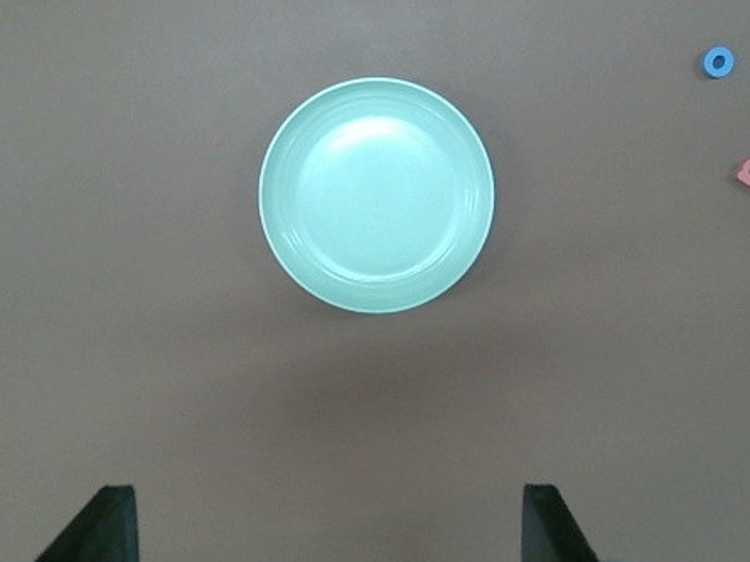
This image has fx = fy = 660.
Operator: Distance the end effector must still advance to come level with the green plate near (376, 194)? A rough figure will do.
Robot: 16 inches.
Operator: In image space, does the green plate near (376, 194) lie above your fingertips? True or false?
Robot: True.
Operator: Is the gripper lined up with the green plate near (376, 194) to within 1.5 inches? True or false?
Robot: false
